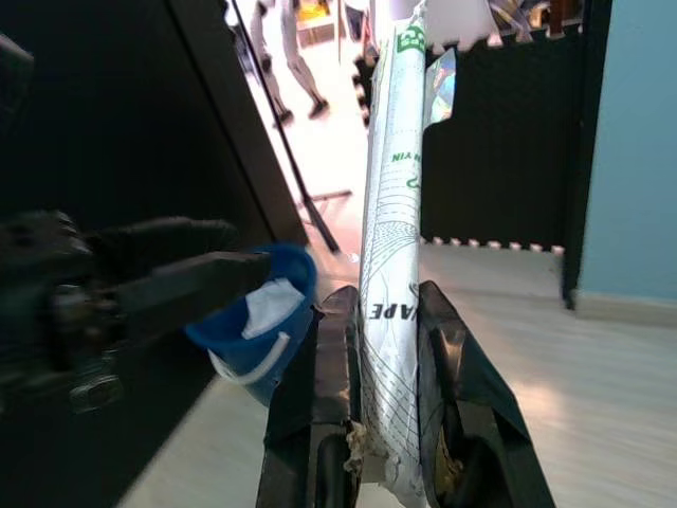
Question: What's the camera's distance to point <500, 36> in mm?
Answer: 839 mm

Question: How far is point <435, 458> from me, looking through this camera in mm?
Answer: 70 mm

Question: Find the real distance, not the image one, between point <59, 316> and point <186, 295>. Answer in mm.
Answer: 38 mm

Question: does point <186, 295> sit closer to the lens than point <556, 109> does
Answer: yes

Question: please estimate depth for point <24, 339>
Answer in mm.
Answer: 124 mm

